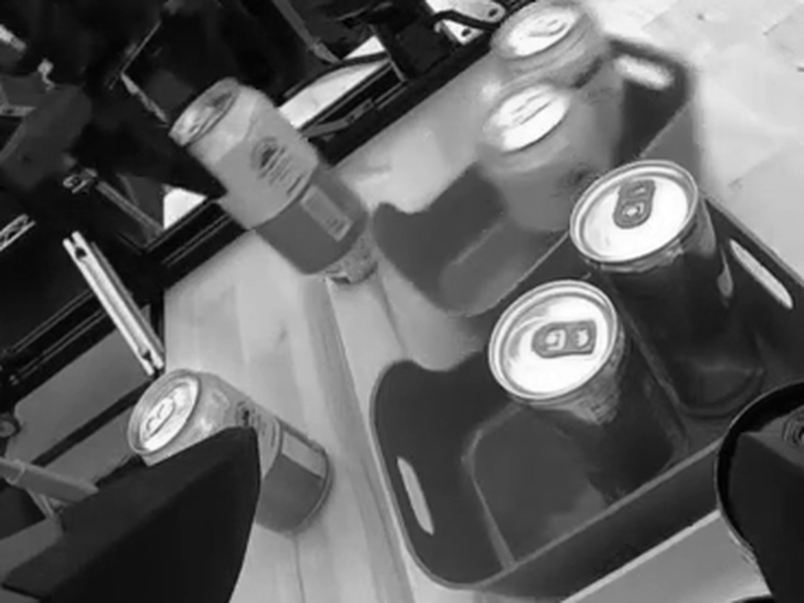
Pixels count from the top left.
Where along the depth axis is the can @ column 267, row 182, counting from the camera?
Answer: around 16.0 inches
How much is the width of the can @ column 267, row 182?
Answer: around 2.5 inches
